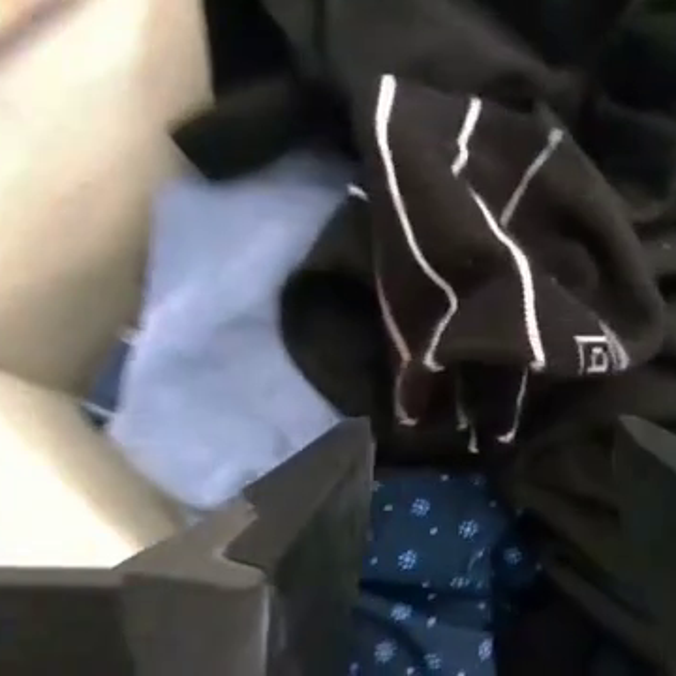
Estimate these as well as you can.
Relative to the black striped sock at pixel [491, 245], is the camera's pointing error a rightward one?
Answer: no
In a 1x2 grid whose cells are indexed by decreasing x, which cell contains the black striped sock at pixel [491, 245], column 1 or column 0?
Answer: column 0
